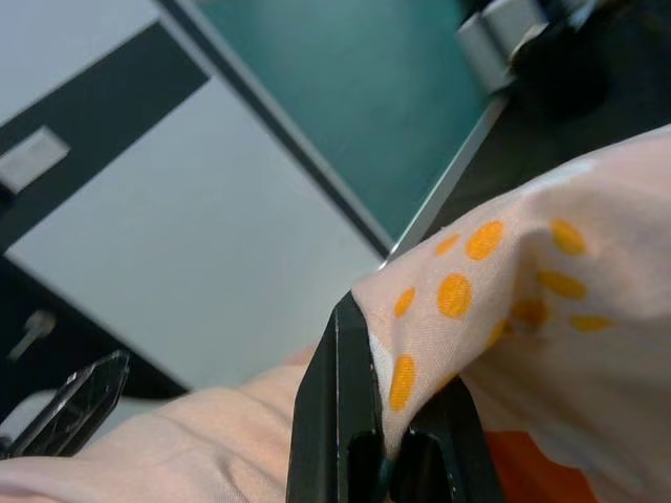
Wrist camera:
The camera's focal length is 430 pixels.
> am i right that the spot at x=603, y=414 is further from camera than the spot at x=61, y=154
1) No
2) Yes
1
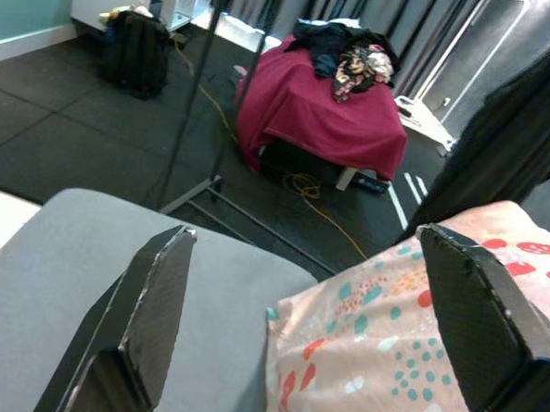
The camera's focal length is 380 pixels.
> am i right that the spot at x=521, y=314 is further from camera than the spot at x=189, y=248
1) No
2) Yes
1
